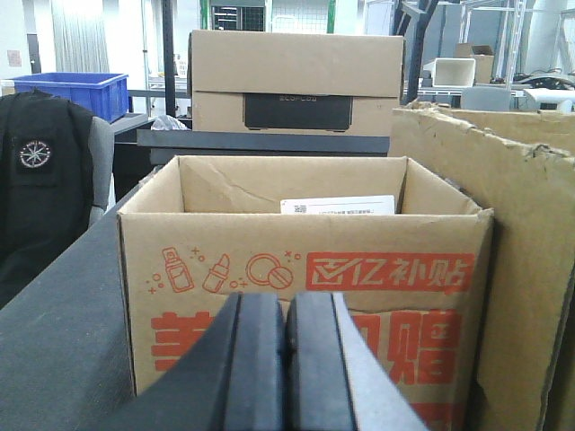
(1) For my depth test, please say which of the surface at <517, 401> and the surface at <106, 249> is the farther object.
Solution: The surface at <106, 249>, by depth.
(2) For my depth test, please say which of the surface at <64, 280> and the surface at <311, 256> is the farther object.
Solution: The surface at <64, 280>, by depth.
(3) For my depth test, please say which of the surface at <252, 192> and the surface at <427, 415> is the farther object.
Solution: The surface at <252, 192>, by depth.
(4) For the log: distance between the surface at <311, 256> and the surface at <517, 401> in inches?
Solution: Somewhere around 4.6 inches.
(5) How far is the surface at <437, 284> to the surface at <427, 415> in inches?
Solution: It comes to 3.3 inches.
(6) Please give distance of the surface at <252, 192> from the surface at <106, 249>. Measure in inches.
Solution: I get 11.4 inches.
